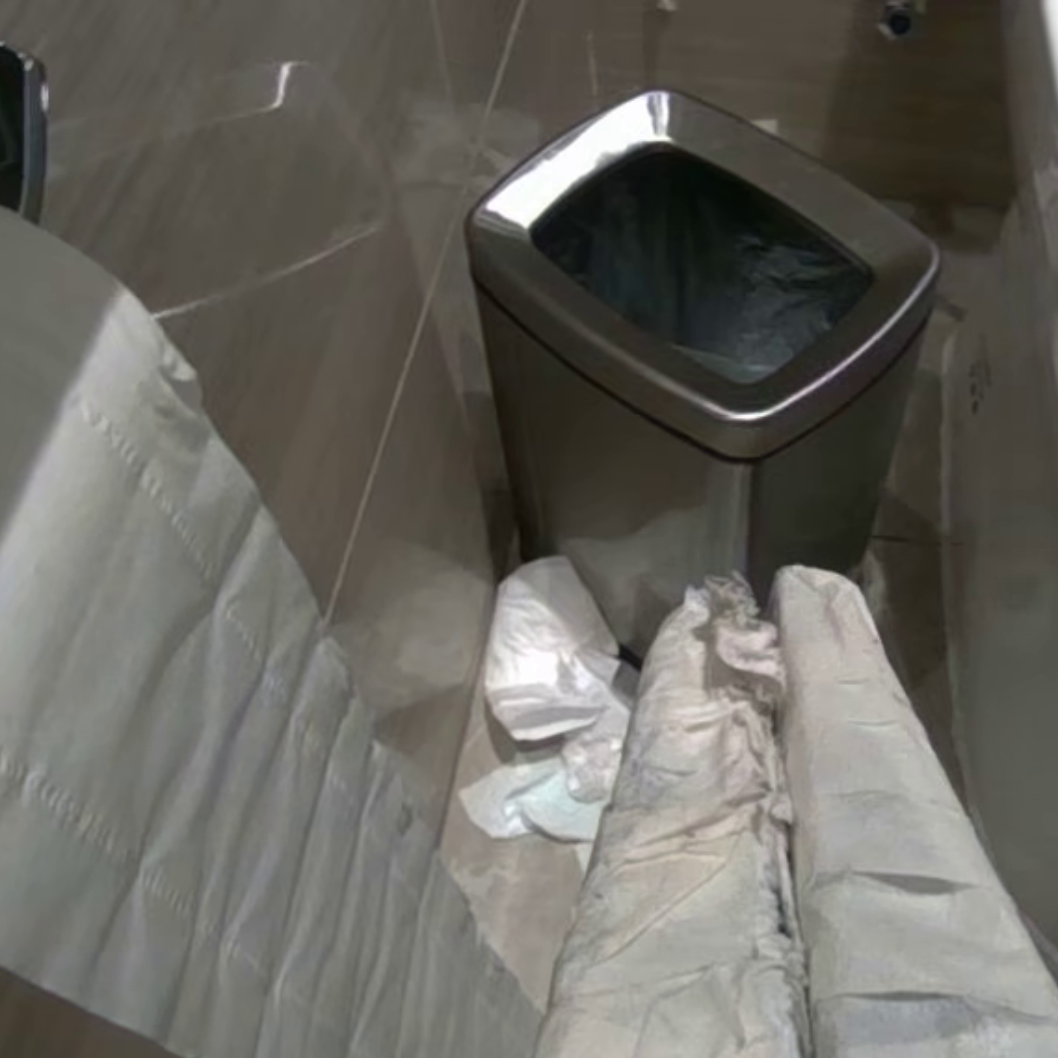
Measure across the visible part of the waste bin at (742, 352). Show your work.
Actual size ≈ 24.4 cm
Edges: (494, 399), (924, 319)
Size in the image = sqrt((924 - 494)^2 + (399 - 319)^2) = 437 px
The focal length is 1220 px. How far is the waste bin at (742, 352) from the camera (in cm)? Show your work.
Distance = focal length * actual size / size in the image = 1220 * 24.4 / 437 = 68.1 cm
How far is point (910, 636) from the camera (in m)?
0.869
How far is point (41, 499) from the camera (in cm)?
17.5
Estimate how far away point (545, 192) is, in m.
0.649
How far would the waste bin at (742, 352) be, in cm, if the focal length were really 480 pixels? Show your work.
Distance = focal length * actual size / size in the image = 480 * 24.4 / 437 = 26.8 cm
